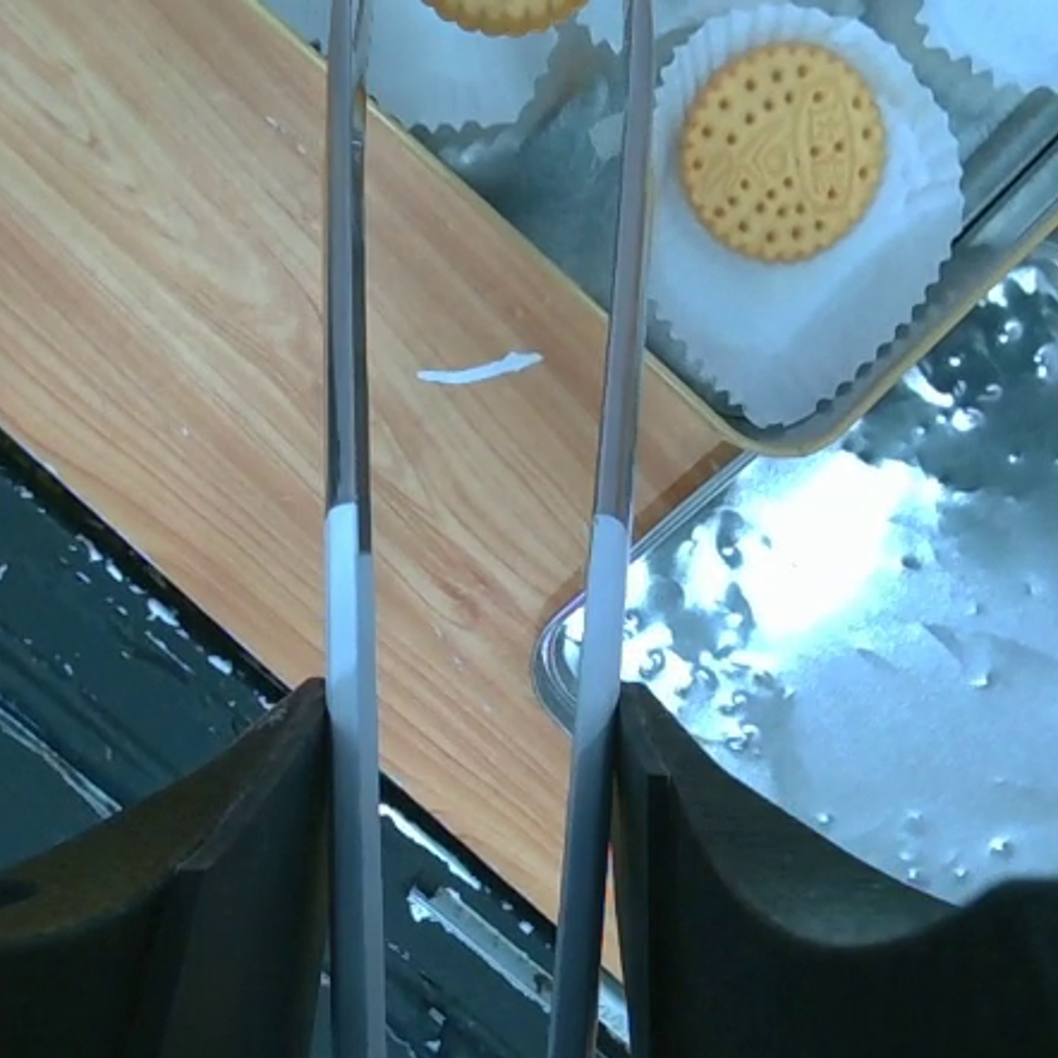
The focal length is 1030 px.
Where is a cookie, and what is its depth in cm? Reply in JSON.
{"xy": [786, 132], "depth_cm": 23.9}
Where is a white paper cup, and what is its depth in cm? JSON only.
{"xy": [1047, 46], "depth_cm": 23.0}
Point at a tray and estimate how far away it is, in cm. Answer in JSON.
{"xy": [1011, 628], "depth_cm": 28.9}
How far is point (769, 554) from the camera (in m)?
0.287
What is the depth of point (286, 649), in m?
0.309
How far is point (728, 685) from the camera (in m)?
0.300
